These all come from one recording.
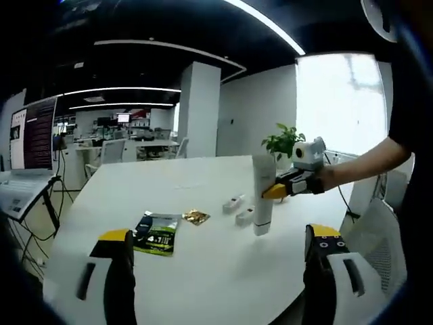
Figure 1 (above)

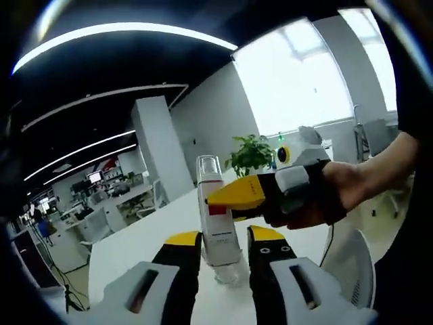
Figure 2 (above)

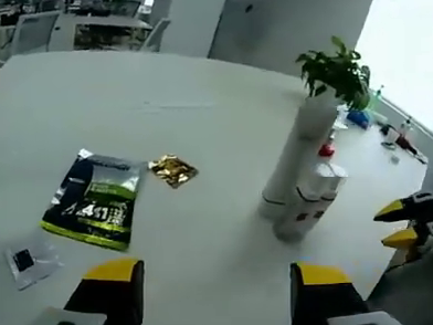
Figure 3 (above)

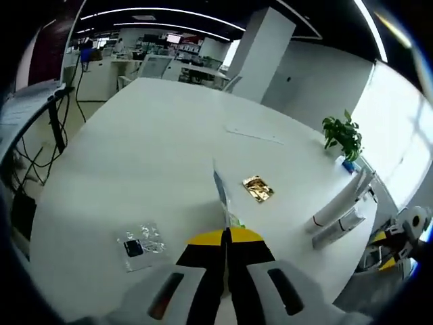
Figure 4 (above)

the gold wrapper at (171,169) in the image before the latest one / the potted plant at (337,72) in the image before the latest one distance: 87.5 cm
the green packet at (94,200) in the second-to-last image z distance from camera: 27.7 cm
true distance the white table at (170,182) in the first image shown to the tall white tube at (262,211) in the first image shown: 49.3 cm
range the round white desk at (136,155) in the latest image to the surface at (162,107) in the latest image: 27.3 cm
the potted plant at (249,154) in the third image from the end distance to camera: 100.0 cm
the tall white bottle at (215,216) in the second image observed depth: 11.6 cm
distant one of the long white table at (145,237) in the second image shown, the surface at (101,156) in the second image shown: the surface at (101,156) in the second image shown
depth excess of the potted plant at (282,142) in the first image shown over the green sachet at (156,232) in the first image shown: 69.1 cm
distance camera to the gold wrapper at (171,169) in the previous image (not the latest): 37.7 cm
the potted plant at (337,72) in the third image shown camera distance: 86.8 cm
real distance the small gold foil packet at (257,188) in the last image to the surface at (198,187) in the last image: 13.3 cm
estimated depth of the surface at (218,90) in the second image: 282.4 cm
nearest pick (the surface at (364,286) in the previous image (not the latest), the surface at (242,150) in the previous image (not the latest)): the surface at (364,286) in the previous image (not the latest)
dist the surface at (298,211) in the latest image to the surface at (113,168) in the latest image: 40.9 cm
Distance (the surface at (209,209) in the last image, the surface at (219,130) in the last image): 28.4 cm
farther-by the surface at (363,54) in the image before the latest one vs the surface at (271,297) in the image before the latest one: 172.1 cm
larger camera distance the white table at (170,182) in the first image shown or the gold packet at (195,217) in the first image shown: the white table
